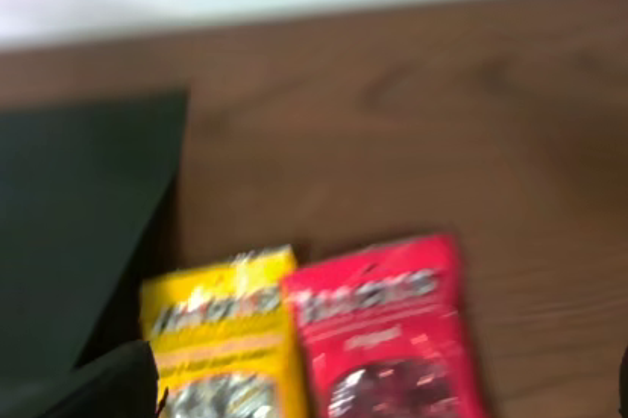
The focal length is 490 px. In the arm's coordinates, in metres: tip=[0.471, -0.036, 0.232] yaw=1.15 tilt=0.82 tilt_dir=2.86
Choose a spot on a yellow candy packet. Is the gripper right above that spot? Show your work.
Yellow candy packet: at (219, 324)
Where the gripper would land: (434, 389)
Error right in the image ≈ -0.142 m
Error up in the image ≈ 0.040 m
Image right, in the arm's axes = (cos(yaw), sin(yaw)) = (cos(1.15), sin(1.15)) = (0.408, 0.913)
Image up, in the arm's axes = (-sin(yaw), cos(yaw)) = (-0.913, 0.408)
Move = error right × image right + error up × image up = -0.142 × (0.408, 0.913) + 0.040 × (-0.913, 0.408) = (-0.094, -0.113) m
New position = tip + move = (0.471, -0.036) + (-0.094, -0.113) = (0.377, -0.149) m
Length of the move = √((-0.094)² + (-0.113)²) = 0.147 m
Lined up (within 0.02 m)? 0.147 ≥ 0.02, so no
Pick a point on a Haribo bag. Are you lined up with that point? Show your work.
Haribo bag: at (373, 300)
Where the gripper would land: (434, 389)
Error right in the image ≈ -0.037 m
Error up in the image ≈ 0.053 m
Image right, in the arm's axes = (cos(yaw), sin(yaw)) = (cos(1.15), sin(1.15)) = (0.408, 0.913)
Image up, in the arm's axes = (-sin(yaw), cos(yaw)) = (-0.913, 0.408)
Move = error right × image right + error up × image up = -0.037 × (0.408, 0.913) + 0.053 × (-0.913, 0.408) = (-0.063, -0.012) m
New position = tip + move = (0.471, -0.036) + (-0.063, -0.012) = (0.408, -0.048) m
Length of the move = √((-0.063)² + (-0.012)²) = 0.064 m
Lined up (within 0.02 m)? 0.064 ≥ 0.02, so no
